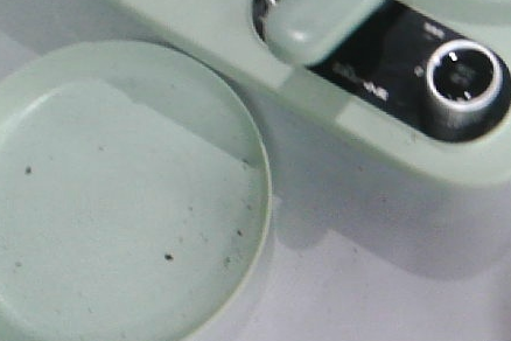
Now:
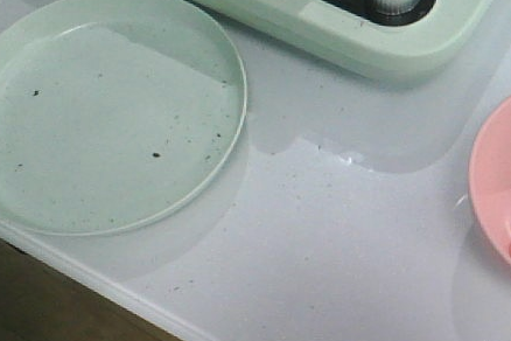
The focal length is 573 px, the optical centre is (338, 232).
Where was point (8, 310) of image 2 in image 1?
hidden
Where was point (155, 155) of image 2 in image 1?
[168, 257]
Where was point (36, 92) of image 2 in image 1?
[29, 170]
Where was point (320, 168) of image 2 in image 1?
[355, 276]
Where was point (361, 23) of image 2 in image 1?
[413, 137]
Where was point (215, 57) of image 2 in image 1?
[234, 129]
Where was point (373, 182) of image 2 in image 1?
[416, 297]
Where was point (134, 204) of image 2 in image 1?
[147, 320]
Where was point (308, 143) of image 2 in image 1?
[342, 243]
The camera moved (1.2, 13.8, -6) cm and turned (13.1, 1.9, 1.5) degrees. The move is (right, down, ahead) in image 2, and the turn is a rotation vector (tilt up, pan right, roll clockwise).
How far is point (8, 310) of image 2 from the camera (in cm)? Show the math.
In image 1: hidden, so can't triangulate
Depth by eye ≈ 118.0 cm
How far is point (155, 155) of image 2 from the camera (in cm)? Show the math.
In image 1: (168, 257)
Lens distortion: small
With the camera's turn undone = (168, 257) rotated by (-13.1, -1.9, -1.5) degrees = (143, 398)
Parallax in y = 398 - 155 = 243 px
Pixels from centre = 398 - 232 = 166 px
Depth = (focal length * move down - pixels from centre * move ahead) / parallax = (573 * 13.8 - 166 * (-6)) / 243 = (7907.4 - (-996)) / 243 = 8903.4 / 243 = 36.6 cm
